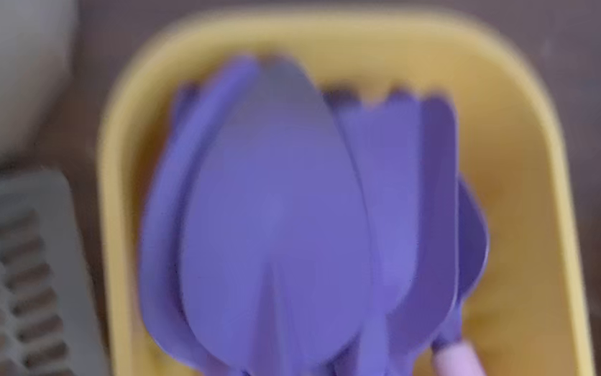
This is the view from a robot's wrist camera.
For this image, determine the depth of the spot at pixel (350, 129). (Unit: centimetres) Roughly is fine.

Roughly 19 centimetres.

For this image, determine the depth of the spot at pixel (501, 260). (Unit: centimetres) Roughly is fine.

Roughly 21 centimetres.

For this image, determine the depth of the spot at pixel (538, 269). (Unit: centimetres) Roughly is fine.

Roughly 20 centimetres.

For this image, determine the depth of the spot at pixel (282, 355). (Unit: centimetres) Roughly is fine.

Roughly 17 centimetres.

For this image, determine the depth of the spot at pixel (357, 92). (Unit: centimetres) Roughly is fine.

Roughly 21 centimetres.

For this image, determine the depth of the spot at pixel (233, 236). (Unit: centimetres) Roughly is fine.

Roughly 17 centimetres.

